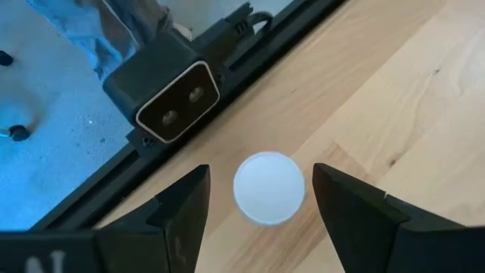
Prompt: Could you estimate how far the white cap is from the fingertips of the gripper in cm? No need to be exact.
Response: The white cap is 2 centimetres away.

